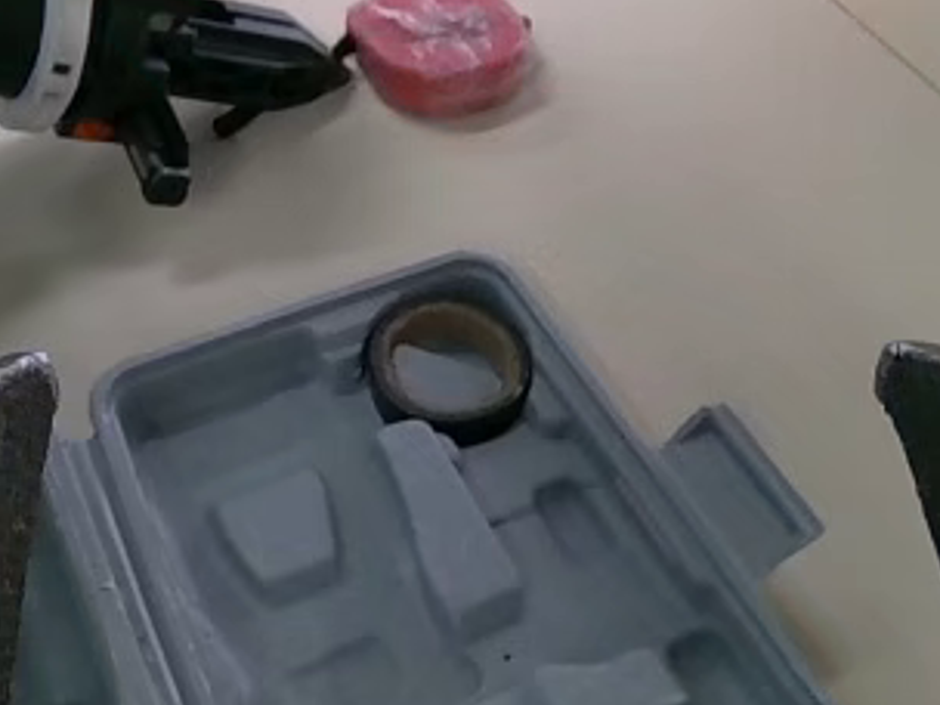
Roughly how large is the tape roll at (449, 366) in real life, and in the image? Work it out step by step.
Real size: about 4.5 cm
Edge pixels: (365, 340), (527, 391)
Size in the image = sqrt((527 - 365)^2 + (391 - 340)^2) = 170 px
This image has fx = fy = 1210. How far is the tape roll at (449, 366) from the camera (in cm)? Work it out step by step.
Distance = focal length * real size / size in the image = 1210 * 4.5 / 170 = 32.0 cm
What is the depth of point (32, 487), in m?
0.096
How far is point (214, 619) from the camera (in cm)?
27.5
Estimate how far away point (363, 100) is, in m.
0.413
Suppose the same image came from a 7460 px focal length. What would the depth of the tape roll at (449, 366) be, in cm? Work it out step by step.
Distance = focal length * real size / size in the image = 7460 * 4.5 / 170 = 197.5 cm
